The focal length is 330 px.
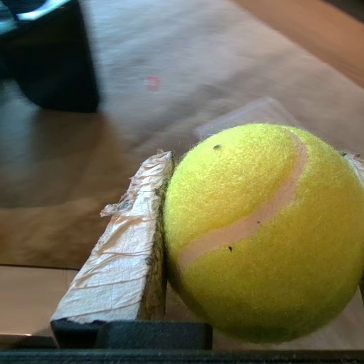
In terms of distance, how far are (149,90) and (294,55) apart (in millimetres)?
501

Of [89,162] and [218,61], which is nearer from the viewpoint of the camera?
[89,162]

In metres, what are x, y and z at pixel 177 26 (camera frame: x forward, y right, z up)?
(1.214, -0.013, 0.569)

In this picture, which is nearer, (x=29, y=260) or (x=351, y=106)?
(x=29, y=260)

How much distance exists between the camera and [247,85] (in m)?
1.01

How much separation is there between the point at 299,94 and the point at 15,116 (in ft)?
2.77

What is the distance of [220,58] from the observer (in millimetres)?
1096

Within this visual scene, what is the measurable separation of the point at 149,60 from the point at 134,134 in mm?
316

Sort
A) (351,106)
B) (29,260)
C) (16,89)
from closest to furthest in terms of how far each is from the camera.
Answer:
(29,260), (351,106), (16,89)

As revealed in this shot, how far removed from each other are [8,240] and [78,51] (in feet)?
1.60

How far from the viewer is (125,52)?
1153 mm

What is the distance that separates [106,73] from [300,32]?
27.37 inches

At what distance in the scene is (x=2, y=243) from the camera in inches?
32.18

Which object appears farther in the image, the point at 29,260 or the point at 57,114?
the point at 57,114

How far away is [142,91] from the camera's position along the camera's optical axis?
1.04m

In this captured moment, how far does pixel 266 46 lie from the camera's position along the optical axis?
1.11 m

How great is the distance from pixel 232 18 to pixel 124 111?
1.893ft

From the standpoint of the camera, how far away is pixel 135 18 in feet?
4.12

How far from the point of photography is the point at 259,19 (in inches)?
47.22

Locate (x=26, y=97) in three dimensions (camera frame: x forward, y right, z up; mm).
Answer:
(1068, -463, 254)

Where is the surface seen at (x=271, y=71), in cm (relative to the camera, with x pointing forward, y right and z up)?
(104.3, 29.1, 36.0)

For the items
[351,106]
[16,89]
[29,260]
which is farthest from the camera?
[16,89]

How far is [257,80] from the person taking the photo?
102.4cm
